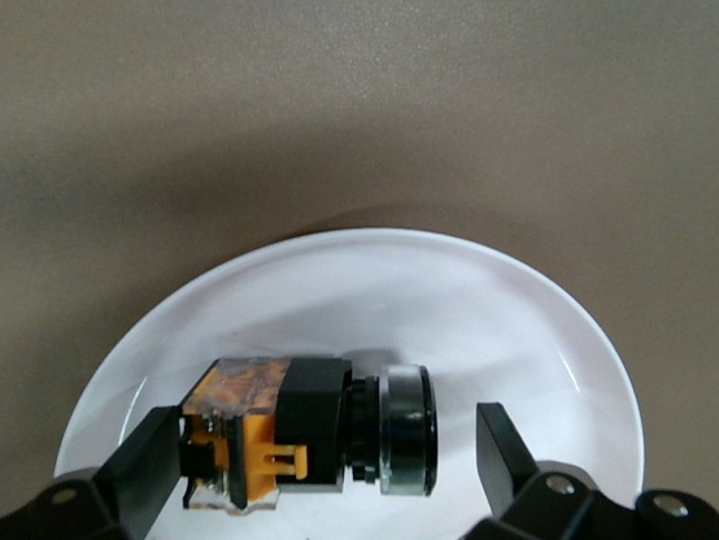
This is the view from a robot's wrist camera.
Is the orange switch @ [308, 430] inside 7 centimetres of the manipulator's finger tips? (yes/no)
Yes.
